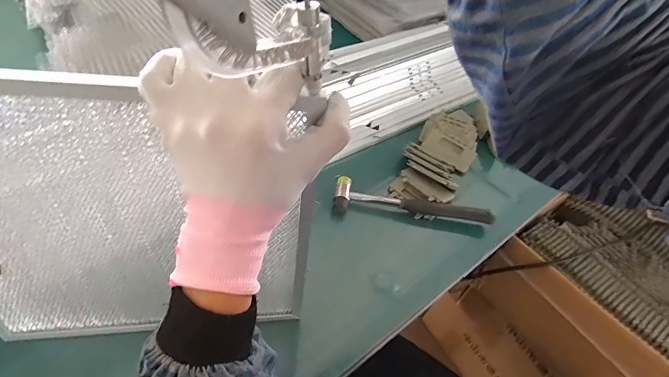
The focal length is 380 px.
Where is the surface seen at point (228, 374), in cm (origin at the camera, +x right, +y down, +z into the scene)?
(-6.2, 10.7, 21.8)

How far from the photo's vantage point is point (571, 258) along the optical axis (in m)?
0.619

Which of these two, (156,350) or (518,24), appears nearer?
(518,24)

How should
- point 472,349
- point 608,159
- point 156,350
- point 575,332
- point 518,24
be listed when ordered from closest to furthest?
1. point 518,24
2. point 156,350
3. point 608,159
4. point 575,332
5. point 472,349

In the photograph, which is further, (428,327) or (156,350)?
(428,327)

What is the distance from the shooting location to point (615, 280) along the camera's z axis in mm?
605

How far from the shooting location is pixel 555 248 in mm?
632

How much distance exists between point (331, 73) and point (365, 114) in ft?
0.326

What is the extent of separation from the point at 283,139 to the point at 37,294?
1.167ft

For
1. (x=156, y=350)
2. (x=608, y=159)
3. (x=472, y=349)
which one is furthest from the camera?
(x=472, y=349)

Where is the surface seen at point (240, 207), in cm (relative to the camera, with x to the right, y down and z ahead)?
(-5.5, 1.1, 21.8)

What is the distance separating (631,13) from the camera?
0.677 feet

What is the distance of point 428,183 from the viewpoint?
2.054 ft

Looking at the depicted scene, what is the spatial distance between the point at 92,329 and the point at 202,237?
1.024 feet

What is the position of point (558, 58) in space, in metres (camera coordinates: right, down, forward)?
(0.118, -0.069, 0.212)

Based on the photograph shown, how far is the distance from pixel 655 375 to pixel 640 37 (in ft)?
1.658

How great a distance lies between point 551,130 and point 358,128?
45.9 cm

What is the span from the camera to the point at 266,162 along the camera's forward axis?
209 millimetres

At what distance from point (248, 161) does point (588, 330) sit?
59.4cm

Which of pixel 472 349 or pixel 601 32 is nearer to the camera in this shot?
pixel 601 32

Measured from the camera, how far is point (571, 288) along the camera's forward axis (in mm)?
588

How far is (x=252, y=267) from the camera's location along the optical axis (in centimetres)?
23.1

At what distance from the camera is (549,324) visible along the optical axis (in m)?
0.635
